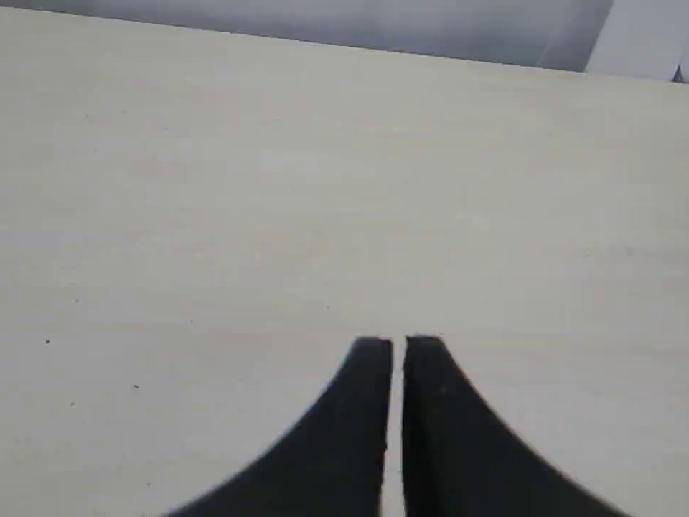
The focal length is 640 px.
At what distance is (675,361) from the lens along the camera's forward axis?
356mm

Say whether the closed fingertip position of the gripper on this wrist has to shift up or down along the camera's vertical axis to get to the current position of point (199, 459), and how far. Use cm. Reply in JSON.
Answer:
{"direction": "down", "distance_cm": 6.3}

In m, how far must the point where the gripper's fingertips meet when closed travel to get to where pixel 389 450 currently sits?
0.02

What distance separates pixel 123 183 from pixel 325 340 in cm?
18.7

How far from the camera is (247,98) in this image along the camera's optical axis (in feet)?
1.79

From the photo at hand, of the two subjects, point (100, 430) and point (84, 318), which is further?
point (84, 318)

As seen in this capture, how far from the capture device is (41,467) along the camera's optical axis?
0.28 m

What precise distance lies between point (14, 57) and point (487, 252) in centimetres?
42.4

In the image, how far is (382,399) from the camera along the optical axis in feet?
0.30

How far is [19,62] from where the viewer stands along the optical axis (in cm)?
54.7

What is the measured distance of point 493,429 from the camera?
8.3cm

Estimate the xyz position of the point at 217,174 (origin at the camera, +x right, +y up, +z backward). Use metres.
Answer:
(-0.088, 0.058, -0.453)

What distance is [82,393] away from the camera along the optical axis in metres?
0.30

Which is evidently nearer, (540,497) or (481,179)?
(540,497)

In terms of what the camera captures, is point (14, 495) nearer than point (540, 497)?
No

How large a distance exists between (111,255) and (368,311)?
15.0 centimetres

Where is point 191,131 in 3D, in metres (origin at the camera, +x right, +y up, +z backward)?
(-0.115, 0.097, -0.495)

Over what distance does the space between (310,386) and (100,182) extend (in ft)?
0.70

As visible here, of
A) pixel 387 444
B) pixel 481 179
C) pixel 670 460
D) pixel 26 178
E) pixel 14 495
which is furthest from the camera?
pixel 481 179

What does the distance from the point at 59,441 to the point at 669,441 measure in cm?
28.4

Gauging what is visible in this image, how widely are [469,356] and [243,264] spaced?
14.1 centimetres

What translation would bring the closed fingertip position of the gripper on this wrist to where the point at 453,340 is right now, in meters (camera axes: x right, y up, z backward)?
(0.050, -0.022, -0.232)

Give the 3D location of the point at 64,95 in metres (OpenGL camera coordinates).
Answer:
(-0.216, 0.126, -0.513)

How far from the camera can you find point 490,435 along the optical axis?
3.18 inches

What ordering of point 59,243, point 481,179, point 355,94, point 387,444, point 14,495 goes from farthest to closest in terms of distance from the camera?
point 355,94, point 481,179, point 59,243, point 14,495, point 387,444

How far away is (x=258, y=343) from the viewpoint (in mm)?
337

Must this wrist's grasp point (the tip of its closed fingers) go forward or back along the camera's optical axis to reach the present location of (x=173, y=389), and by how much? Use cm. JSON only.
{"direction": "forward", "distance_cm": 18.9}
